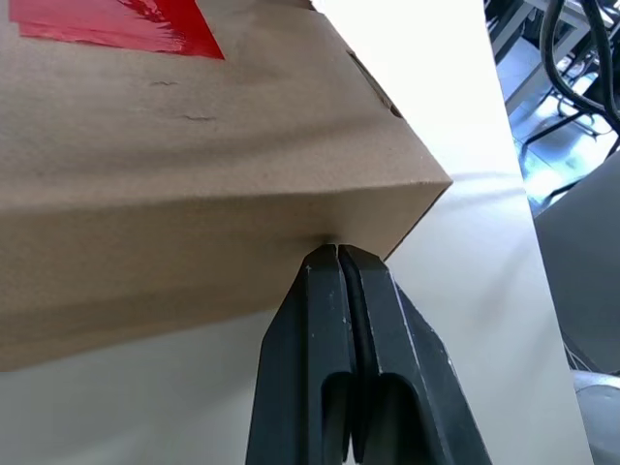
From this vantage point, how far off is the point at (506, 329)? 6.0 inches
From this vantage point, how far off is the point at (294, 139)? 3.4 inches
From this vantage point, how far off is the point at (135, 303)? 3.2 inches
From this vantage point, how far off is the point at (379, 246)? 4.5 inches
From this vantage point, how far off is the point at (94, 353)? 3.8 inches
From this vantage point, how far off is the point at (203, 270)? 3.2 inches
